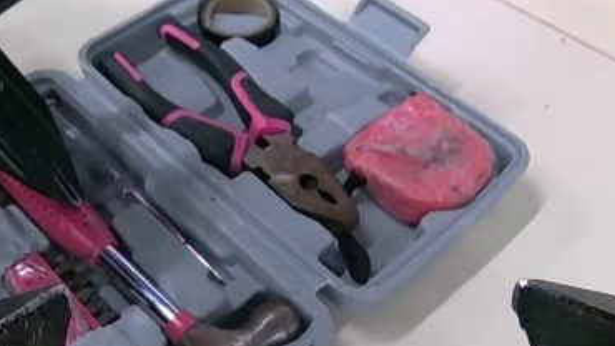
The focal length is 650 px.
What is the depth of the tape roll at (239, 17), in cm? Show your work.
Actual span ≈ 4.5 cm
Edges: (198, 17), (280, 17)
Span in the image = 280 - 198 = 82 px
Distance from the camera = focal length * actual span / span in the image = 650 * 4.5 / 82 = 35.7 cm
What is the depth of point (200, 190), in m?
0.282
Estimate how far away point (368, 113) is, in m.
0.309
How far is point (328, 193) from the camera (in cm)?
28.1
